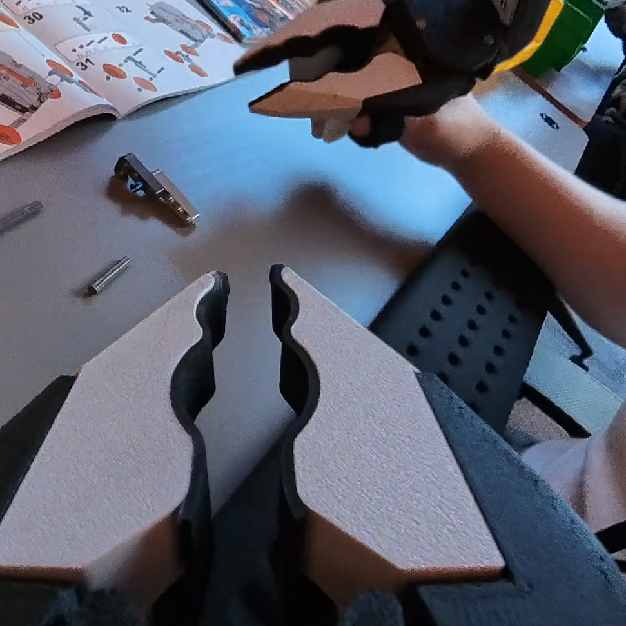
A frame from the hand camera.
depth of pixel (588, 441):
34.0 centimetres.
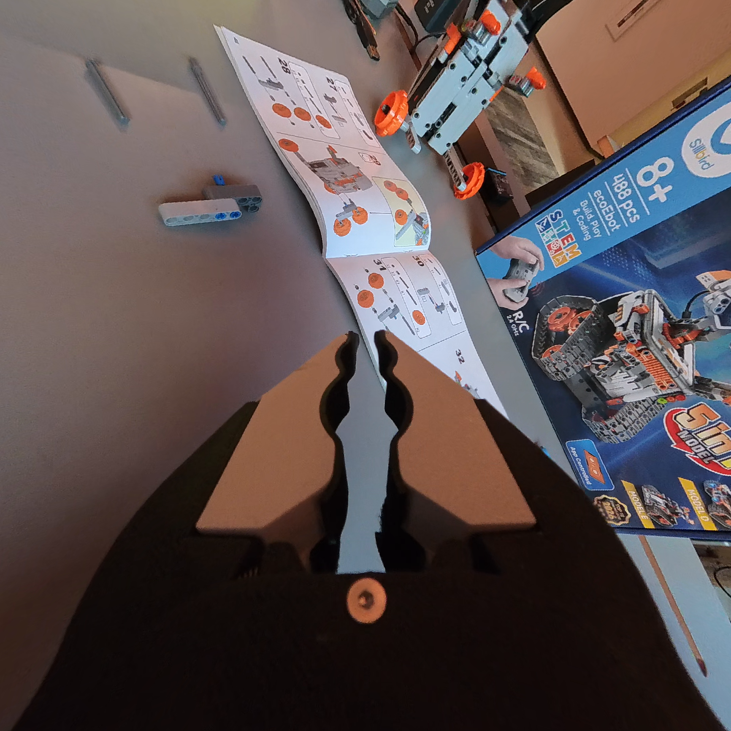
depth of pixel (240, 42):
24.7 centimetres.
